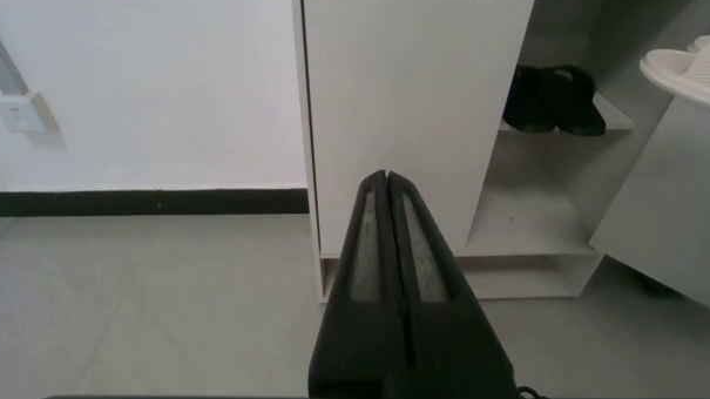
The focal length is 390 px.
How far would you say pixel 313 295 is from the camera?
69.1 cm

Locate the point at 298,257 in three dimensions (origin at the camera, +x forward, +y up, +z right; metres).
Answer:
(0.754, -0.114, -0.112)

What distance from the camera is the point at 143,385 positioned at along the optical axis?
0.571m

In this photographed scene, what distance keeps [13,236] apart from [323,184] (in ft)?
2.406

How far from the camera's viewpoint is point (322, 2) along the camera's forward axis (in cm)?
35.8

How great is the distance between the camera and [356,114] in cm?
43.4

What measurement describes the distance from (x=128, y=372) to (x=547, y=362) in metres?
0.660

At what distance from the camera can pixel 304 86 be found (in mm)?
403

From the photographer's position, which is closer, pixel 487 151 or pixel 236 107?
pixel 487 151

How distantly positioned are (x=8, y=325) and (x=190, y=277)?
0.294 m

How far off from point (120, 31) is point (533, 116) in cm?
64.2

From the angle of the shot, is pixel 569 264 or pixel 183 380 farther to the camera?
pixel 569 264

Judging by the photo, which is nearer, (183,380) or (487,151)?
(487,151)

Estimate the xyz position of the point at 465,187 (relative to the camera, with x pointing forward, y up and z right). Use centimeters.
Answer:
(51.8, 1.6, 14.8)

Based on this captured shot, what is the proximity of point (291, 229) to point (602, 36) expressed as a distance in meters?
0.647

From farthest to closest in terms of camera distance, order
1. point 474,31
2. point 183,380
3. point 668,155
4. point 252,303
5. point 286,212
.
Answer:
point 286,212 → point 252,303 → point 183,380 → point 668,155 → point 474,31

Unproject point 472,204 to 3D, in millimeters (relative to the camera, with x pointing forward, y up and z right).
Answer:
(539, -8, 164)

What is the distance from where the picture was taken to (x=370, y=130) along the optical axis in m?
0.449

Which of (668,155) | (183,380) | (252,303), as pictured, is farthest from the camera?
(252,303)

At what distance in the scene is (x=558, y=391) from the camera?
1.890 feet

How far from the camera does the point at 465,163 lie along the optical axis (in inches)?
19.37

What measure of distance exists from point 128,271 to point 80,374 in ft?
0.638

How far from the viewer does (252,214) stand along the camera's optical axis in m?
0.832
